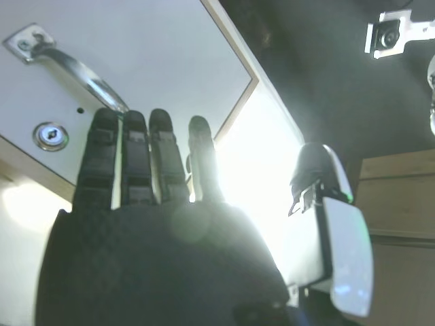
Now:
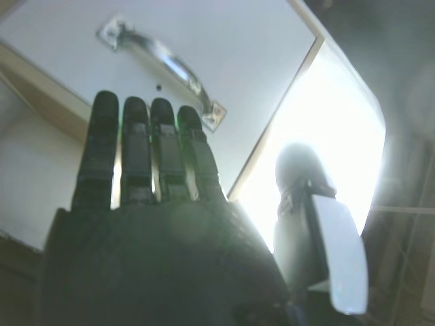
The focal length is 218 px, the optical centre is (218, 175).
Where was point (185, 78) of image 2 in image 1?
[113, 103]
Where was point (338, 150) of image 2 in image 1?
[268, 178]
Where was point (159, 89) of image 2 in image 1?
[81, 112]
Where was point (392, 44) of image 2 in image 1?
[315, 89]
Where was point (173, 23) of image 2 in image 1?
[105, 43]
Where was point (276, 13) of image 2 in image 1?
[216, 50]
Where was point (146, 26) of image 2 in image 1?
[71, 41]
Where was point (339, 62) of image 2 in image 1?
[272, 99]
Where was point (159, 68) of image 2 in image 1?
[82, 90]
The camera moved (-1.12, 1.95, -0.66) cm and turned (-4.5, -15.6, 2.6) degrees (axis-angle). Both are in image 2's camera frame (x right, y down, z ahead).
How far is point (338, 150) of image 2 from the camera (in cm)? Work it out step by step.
Match in image 1: (268, 178)
Lens distortion: small
With the camera's turn undone = (268, 178) rotated by (4.5, 15.6, -2.6) degrees = (336, 156)
Shift in y = 156 - 150 = 6 px, too small to triangulate
Depth by eye ≈ 59.3 cm
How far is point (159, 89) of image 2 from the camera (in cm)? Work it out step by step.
Match in image 1: (81, 112)
Lens distortion: too large to triangulate
Depth by eye ≈ 21.5 cm
